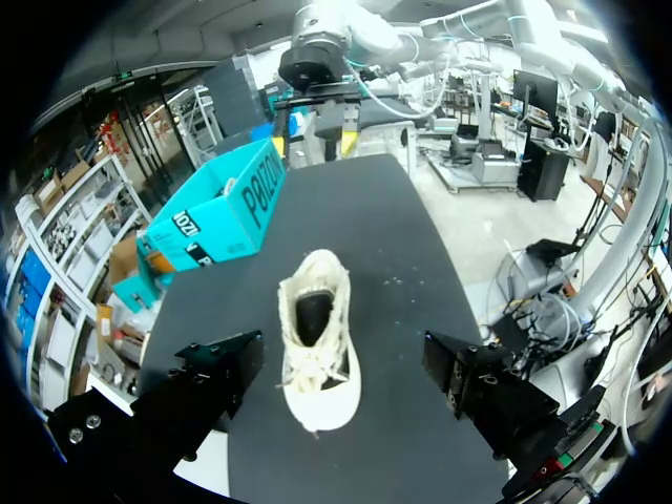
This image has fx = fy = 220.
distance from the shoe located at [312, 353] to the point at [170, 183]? Around 352.3 centimetres.
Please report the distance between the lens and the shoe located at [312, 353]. Around 21.6 centimetres.
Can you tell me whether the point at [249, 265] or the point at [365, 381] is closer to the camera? The point at [365, 381].
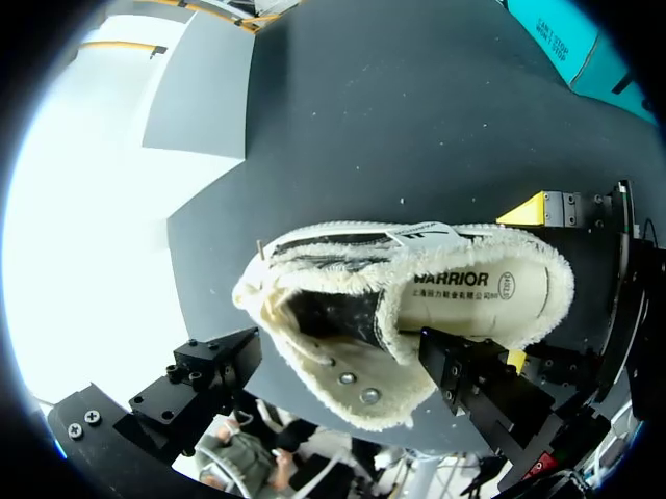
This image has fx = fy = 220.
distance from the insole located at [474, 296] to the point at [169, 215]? Around 59.8 centimetres.
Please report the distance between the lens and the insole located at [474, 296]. Around 12.1 centimetres.
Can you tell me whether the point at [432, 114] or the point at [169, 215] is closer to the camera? The point at [432, 114].
